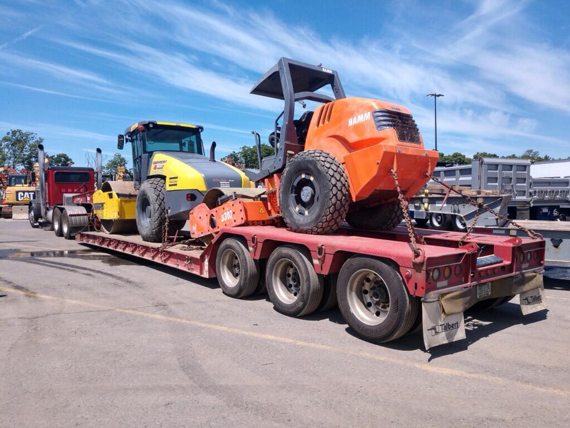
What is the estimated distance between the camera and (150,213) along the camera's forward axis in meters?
9.33

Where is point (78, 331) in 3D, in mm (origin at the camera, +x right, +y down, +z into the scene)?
(-2461, 1393, 5228)

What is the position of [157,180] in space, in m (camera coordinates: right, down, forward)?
(-2.70, -0.70, 9.29)

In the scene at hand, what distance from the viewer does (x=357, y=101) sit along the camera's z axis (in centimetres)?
576

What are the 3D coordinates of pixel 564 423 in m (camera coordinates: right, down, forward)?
(2.00, 1.49, 3.13)

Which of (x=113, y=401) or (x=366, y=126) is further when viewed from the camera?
(x=366, y=126)

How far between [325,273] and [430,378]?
1734 millimetres

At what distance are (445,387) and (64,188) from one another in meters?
17.5

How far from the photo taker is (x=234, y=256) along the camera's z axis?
7.00m

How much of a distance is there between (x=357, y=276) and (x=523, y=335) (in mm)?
2049

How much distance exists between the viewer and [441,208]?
42.3 ft

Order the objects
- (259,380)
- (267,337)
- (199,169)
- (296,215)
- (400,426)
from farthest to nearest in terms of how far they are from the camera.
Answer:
(199,169)
(296,215)
(267,337)
(259,380)
(400,426)

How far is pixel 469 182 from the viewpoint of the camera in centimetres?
1500

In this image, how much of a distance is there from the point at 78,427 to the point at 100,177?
47.6 ft

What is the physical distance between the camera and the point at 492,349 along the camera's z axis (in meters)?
4.58

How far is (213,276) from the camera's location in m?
7.29

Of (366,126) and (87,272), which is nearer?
(366,126)

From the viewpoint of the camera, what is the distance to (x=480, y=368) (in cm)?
410

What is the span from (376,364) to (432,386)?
61 cm

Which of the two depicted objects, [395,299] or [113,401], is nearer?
[113,401]

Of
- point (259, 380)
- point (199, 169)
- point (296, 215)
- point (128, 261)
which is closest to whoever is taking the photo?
point (259, 380)

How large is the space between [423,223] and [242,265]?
10.4m

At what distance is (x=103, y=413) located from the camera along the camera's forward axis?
329 centimetres
